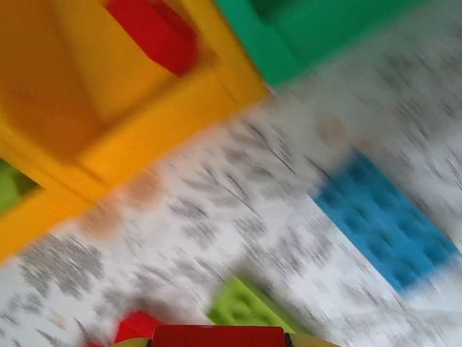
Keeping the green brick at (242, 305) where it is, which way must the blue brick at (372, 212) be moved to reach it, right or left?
left

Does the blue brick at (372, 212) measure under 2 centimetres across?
no

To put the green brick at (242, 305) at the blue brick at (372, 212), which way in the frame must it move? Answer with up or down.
up

